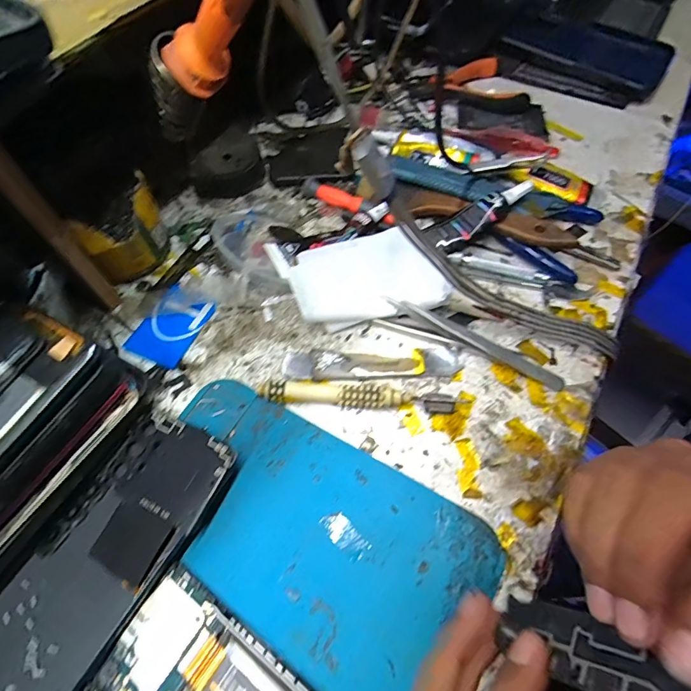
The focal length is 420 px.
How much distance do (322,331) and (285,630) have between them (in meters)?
0.171

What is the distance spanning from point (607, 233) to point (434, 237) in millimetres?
146

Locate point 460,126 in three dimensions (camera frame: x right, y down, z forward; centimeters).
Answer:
(10.8, -20.6, 39.1)

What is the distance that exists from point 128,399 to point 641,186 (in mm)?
427

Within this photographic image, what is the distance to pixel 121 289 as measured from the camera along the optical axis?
30.7 cm

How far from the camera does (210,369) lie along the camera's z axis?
27.4 cm

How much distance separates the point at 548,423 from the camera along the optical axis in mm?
249

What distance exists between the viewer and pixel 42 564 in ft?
0.701

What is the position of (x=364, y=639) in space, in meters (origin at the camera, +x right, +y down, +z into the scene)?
(0.009, 0.140, 0.199)

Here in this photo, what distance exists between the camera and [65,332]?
7.96 inches

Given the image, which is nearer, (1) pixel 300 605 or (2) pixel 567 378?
(1) pixel 300 605

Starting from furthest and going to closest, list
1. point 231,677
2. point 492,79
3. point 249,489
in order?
1. point 492,79
2. point 249,489
3. point 231,677

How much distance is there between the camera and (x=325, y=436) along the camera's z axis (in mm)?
250

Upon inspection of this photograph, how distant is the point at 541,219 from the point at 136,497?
320mm

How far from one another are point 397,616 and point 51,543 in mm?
183

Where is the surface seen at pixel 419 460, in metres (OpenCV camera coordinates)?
(0.043, 0.067, 0.241)

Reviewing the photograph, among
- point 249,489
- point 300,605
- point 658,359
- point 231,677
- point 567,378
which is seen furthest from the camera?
point 658,359

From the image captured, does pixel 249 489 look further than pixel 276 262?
No

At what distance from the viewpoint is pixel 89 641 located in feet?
0.628

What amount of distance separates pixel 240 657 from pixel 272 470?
0.086 metres

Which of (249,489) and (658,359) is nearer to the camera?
(249,489)

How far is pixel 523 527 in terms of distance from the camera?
221 mm

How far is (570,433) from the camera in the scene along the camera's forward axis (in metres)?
0.247
